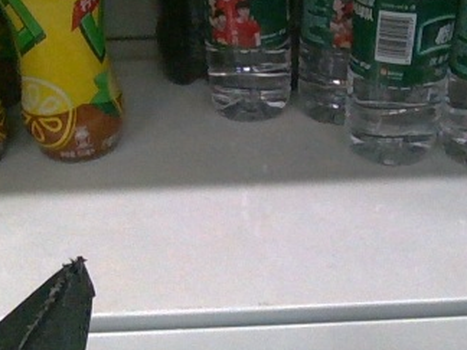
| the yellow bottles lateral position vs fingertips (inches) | left: 5.5 |
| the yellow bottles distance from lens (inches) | 13.2 |
